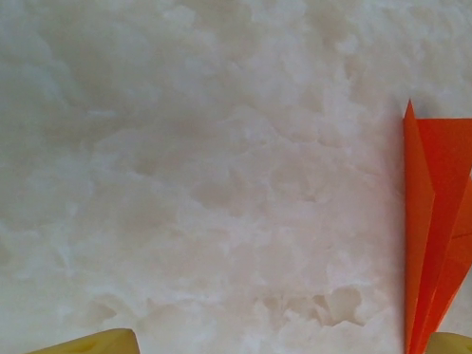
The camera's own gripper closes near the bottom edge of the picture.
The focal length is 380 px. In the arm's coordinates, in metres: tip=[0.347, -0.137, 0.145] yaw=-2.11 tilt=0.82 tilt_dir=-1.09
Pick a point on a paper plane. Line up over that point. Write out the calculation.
Paper plane: at (442, 230)
Where the gripper would land: (165, 319)
Gap right in the picture ~ 0.176 m
Gap up in the picture ~ 0.059 m
Picture right, in the arm's axes = (cos(yaw), sin(yaw)) = (cos(-2.11), sin(-2.11)) = (-0.513, -0.858)
Picture up, in the arm's axes = (-sin(yaw), cos(yaw)) = (0.858, -0.513)
Move = gap right * picture right + gap up * picture up = 0.176 * (-0.513, -0.858) + 0.059 * (0.858, -0.513) = (-0.040, -0.181) m
New position = tip + move = (0.347, -0.137) + (-0.040, -0.181) = (0.307, -0.318) m
Length of the move = sqrt((-0.040)**2 + (-0.181)**2) = 0.185 m
Lined up already (within 0.02 m)? 0.185 >= 0.02, so no
